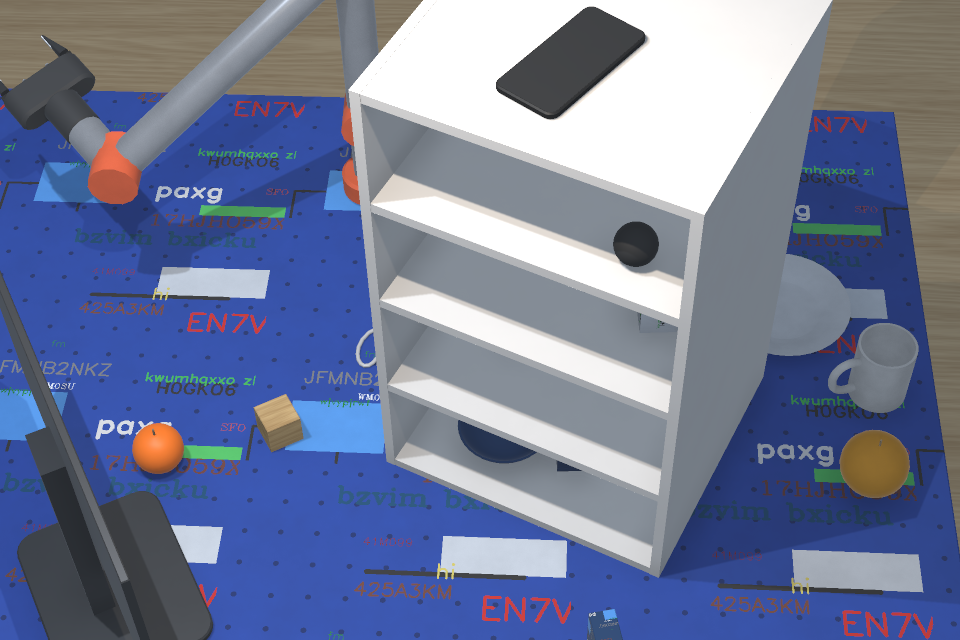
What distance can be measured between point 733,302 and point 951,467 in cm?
132.6

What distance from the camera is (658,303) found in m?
1.545

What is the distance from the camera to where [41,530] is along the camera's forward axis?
191.1cm

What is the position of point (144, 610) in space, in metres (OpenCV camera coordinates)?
(-0.371, 0.321, 1.842)

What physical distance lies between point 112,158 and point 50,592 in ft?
1.678

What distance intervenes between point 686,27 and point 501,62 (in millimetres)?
181

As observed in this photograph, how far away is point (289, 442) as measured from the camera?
199.1cm

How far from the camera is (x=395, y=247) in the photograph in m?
1.733

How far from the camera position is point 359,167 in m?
1.599

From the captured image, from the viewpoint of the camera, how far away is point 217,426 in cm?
201.5

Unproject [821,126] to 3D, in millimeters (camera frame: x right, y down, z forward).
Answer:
(478, -271, 2332)

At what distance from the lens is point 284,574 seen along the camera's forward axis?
6.168 ft

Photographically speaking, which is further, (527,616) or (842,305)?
(842,305)

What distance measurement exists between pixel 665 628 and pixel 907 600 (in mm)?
272

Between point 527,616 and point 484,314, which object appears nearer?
point 484,314

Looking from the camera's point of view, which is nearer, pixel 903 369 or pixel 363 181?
pixel 363 181

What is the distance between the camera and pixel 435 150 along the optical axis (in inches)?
66.12
